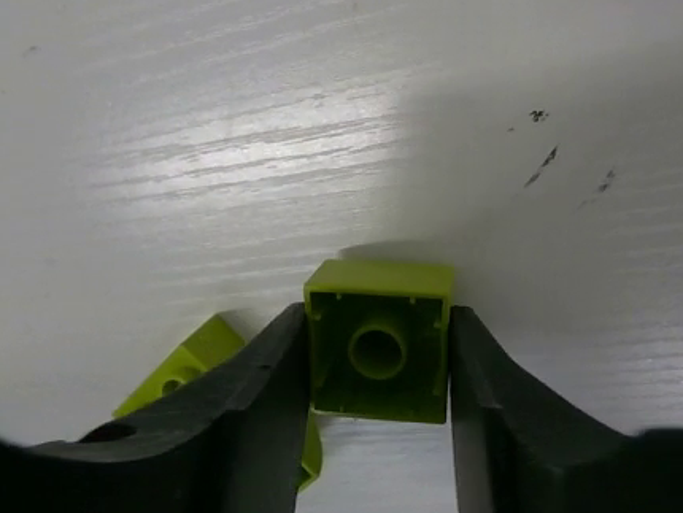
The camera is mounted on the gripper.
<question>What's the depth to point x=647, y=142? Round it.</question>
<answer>13 centimetres</answer>
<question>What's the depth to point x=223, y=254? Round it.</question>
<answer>17 centimetres</answer>
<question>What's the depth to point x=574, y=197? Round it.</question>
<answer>14 centimetres</answer>
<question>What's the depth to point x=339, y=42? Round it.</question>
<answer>14 centimetres</answer>
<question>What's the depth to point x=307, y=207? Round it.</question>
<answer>16 centimetres</answer>
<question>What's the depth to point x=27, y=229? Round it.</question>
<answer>18 centimetres</answer>
